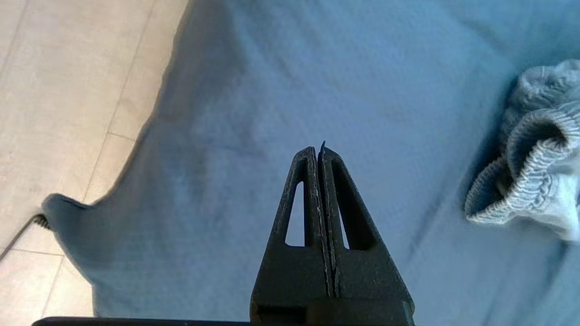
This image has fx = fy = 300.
1. Estimate the distance between the camera and the point at [525, 181].
10.9 in from the camera.
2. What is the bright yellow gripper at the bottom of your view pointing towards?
The gripper is black, not yellow, and it points towards the blue fabric.
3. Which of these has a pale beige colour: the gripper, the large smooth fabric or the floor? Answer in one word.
Floor
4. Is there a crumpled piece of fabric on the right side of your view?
Yes, a crumpled piece of fabric is on the right side.
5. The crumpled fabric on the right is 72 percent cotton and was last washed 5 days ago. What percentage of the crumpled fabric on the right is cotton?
The crumpled fabric on the right is 72 percent cotton.
